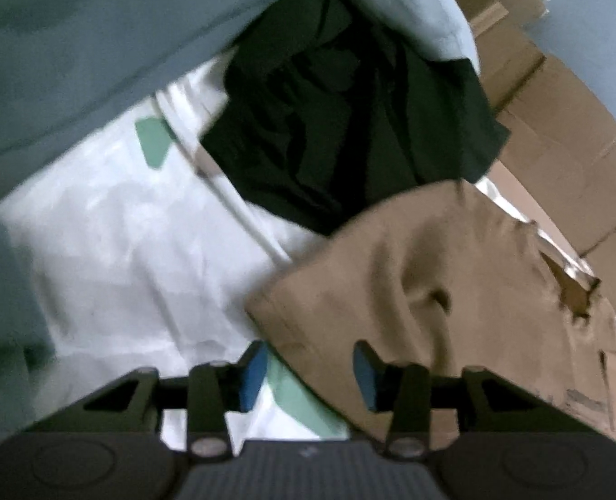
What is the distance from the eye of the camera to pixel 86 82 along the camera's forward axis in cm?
17.9

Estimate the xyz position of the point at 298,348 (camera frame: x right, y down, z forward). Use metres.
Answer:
(-0.005, 0.059, 0.193)

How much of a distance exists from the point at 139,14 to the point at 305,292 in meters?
0.232

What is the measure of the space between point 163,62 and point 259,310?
20.9 centimetres

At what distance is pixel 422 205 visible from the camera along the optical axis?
24.7 centimetres

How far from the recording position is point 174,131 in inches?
9.81

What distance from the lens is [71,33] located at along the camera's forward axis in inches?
5.62

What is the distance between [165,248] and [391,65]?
0.236 metres

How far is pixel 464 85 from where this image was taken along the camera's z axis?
0.853 feet

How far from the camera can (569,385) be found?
26.8 cm

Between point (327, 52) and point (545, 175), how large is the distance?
43.4 cm

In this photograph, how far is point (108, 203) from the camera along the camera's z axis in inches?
8.28

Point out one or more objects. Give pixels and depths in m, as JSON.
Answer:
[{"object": "white bed sheet", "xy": [121, 240], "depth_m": 0.201}, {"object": "crumpled black garment", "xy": [348, 131], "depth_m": 0.254}]

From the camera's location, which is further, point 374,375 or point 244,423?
point 244,423

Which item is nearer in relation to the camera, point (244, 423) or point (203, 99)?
point (244, 423)

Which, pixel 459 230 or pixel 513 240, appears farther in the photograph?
pixel 513 240

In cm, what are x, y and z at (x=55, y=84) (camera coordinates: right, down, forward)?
(-17.4, -11.7, 15.8)

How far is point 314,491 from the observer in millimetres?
44
